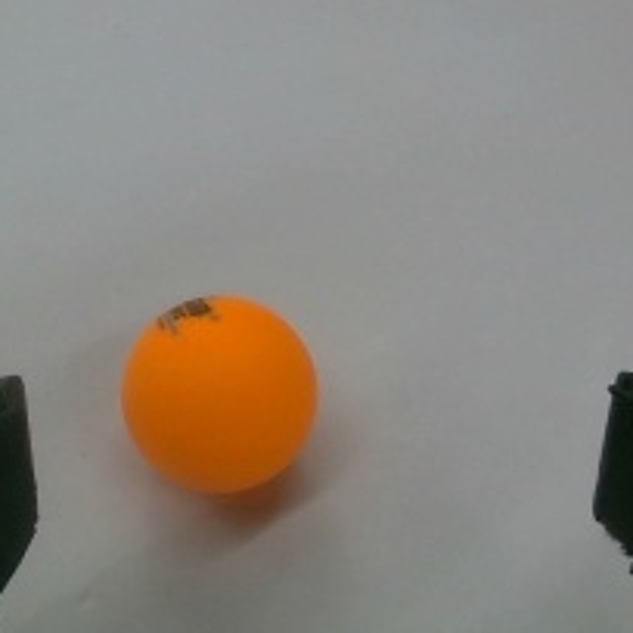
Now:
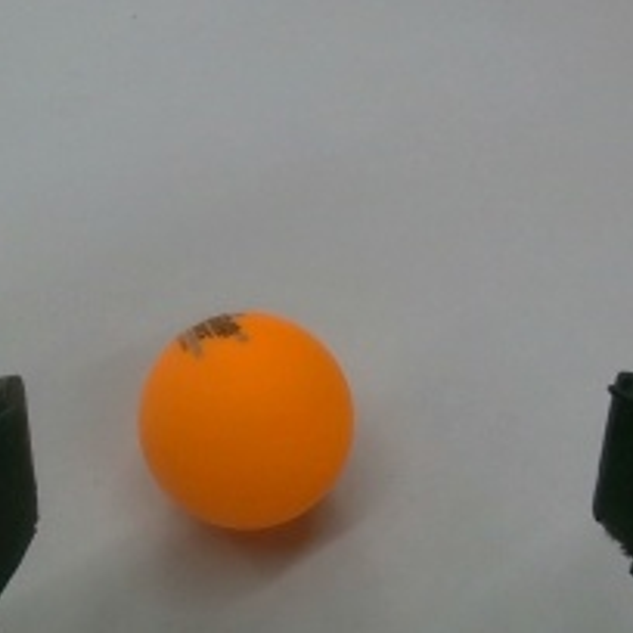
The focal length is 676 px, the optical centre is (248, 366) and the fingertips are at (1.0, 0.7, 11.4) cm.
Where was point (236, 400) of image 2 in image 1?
[208, 373]
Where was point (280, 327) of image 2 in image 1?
[249, 308]
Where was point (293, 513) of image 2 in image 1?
[263, 477]
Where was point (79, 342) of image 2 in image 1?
[67, 328]
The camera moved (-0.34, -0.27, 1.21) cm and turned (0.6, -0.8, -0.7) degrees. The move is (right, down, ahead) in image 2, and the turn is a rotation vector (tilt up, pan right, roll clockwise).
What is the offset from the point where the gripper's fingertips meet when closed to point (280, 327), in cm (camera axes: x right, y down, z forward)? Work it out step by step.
Match in image 1: (249, 308)
Lens distortion: small
Corrected for the turn = (249, 308) rotated by (-0.6, 0.8, 0.7) degrees = (259, 315)
Parallax in x = 259 - 280 = -21 px
Pixels from centre = 259 - 248 = 11 px
Depth = (focal length × move right - pixels from centre × move ahead) / parallax = (676 × (-0.34) - 11 × 1.21) / (-21) = (-229.84 - 13.31) / (-21) = -243.15 / (-21) = 11.6 cm
Right of the camera = (x - centre x) × depth / focal length = (280 - 248) × 11.6 / 676 = 0.5 cm
Down from the camera = (y - centre y) × depth / focal length = (327 - 366) × 11.6 / 676 = -0.7 cm
Offset = (right, down, depth) - fingertips = (0.5, -0.7, 11.6) - (1.0, 0.7, 11.4) = (-0.5, -1.4, 0.2) cm
If I closed now, would that point be between the fingertips? maybe
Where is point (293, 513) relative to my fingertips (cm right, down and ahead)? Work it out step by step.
Match in image 1: (263, 477)
Lens distortion: small
Corrected for the turn = (263, 477) rotated by (-0.6, 0.8, 0.7) degrees = (271, 485)
Parallax in y = 485 - 513 = -28 px
Pixels from centre = 485 - 366 = 119 px
Depth = (focal length × move down - pixels from centre × move ahead) / parallax = (676 × (-0.27) - 119 × 1.21) / (-28) = (-182.52 - 143.99) / (-28) = -326.51 / (-28) = 11.7 cm
Right of the camera = (x - centre x) × depth / focal length = (293 - 248) × 11.7 / 676 = 0.8 cm
Down from the camera = (y - centre y) × depth / focal length = (513 - 366) × 11.7 / 676 = 2.5 cm
Offset = (right, down, depth) - fingertips = (0.8, 2.5, 11.7) - (1.0, 0.7, 11.4) = (-0.2, 1.8, 0.3) cm
If I closed now, would that point be between the fingertips? no
